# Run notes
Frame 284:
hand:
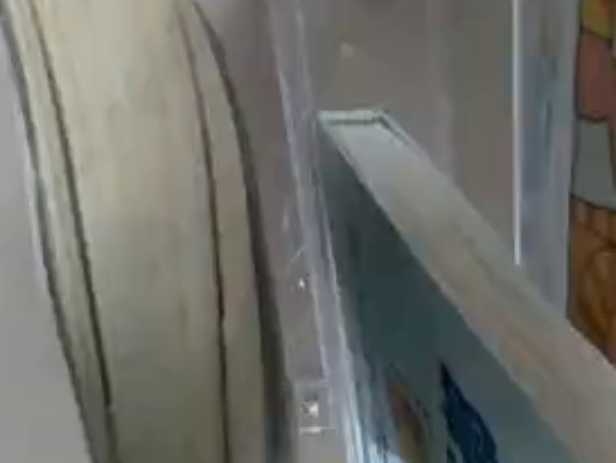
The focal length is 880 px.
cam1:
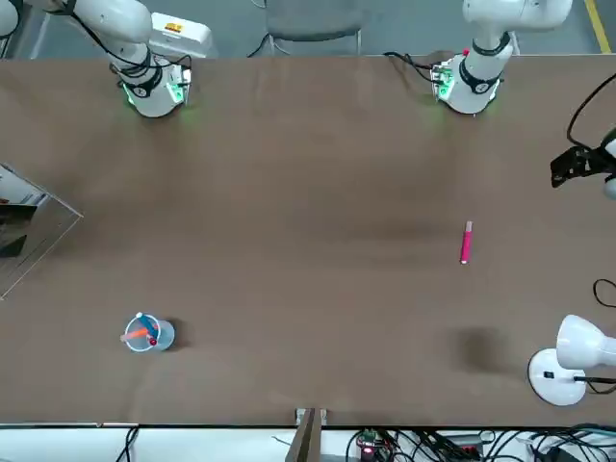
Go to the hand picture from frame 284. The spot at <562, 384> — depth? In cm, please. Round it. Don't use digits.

Fifteen centimetres.

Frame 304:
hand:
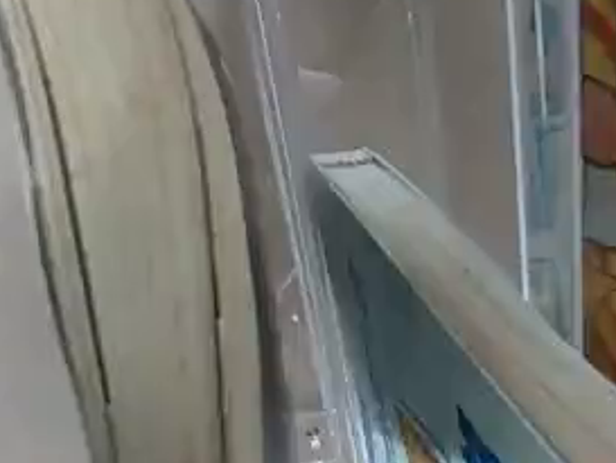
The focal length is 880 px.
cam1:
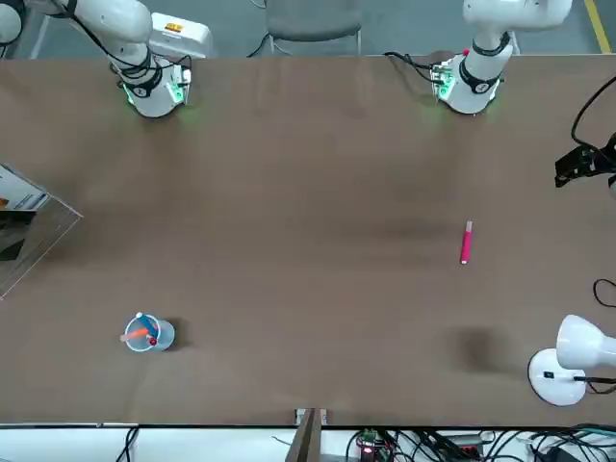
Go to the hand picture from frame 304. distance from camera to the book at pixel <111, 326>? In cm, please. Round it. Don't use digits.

Nine centimetres.

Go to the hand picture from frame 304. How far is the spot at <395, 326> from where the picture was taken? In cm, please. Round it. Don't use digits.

Twenty-two centimetres.

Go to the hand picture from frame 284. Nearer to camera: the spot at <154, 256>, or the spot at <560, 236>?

The spot at <154, 256>.

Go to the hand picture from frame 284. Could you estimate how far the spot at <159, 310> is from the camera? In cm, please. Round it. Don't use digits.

Nine centimetres.

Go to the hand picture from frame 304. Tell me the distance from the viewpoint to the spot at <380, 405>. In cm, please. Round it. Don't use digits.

Twenty-six centimetres.

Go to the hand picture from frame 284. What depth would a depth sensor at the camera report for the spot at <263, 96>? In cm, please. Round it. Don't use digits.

Thirty-five centimetres.

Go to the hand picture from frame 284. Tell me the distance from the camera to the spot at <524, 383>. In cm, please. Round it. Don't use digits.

Fifteen centimetres.

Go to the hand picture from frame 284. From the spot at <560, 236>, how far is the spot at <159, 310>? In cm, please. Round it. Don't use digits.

Eleven centimetres.

